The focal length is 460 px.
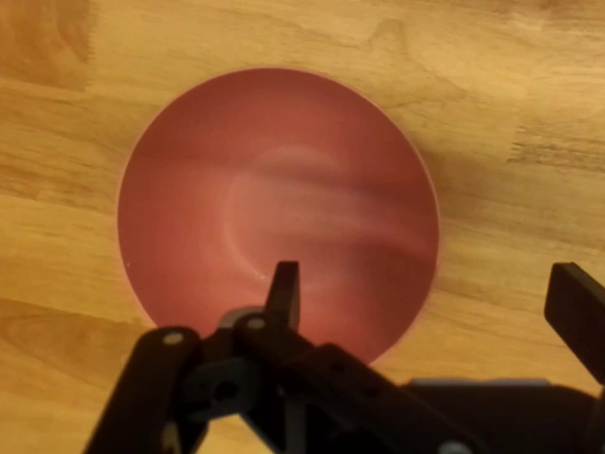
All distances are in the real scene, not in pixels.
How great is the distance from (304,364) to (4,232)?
33.0cm

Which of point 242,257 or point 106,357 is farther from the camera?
point 106,357

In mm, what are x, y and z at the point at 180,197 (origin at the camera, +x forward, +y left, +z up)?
(293, 75, 19)

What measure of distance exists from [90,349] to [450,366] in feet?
0.852

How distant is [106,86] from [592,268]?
0.331 metres

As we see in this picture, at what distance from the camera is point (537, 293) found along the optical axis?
0.287m

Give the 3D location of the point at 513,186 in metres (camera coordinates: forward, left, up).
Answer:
(0.277, -0.131, 0.025)

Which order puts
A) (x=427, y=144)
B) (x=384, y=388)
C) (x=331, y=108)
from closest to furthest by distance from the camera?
(x=384, y=388) → (x=331, y=108) → (x=427, y=144)

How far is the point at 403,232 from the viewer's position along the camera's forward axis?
282mm

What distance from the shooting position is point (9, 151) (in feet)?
1.086

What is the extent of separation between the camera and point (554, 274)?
15.0 centimetres

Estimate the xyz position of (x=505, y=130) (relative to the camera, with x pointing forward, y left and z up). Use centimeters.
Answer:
(27.2, -12.3, 5.9)

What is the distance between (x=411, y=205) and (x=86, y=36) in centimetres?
23.1

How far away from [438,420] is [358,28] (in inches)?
9.96

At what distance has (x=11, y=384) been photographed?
1.218ft

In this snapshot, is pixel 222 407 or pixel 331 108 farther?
pixel 331 108

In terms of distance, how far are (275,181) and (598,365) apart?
0.707ft

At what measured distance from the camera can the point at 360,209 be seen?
0.296 metres

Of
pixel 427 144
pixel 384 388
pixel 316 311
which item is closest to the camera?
pixel 384 388

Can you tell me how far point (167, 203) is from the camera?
0.286m

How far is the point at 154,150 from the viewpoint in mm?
261

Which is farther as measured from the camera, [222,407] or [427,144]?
[427,144]

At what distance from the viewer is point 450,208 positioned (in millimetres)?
286
